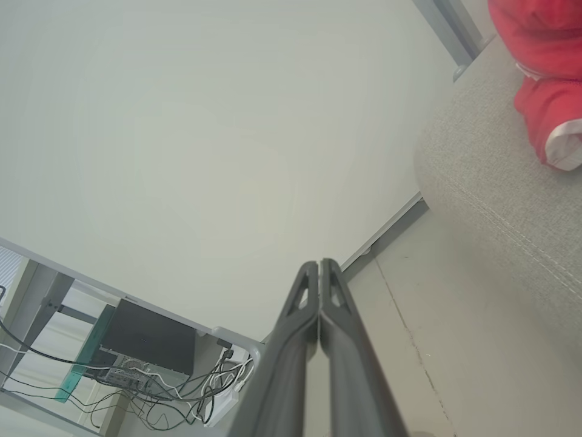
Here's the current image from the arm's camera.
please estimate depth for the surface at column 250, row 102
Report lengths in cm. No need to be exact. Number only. 64
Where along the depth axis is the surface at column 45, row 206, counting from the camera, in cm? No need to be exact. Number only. 71
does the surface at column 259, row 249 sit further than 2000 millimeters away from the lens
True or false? False.
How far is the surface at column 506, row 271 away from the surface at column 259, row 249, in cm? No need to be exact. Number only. 63
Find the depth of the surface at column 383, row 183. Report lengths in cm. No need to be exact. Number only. 75
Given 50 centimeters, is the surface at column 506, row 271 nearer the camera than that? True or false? True.
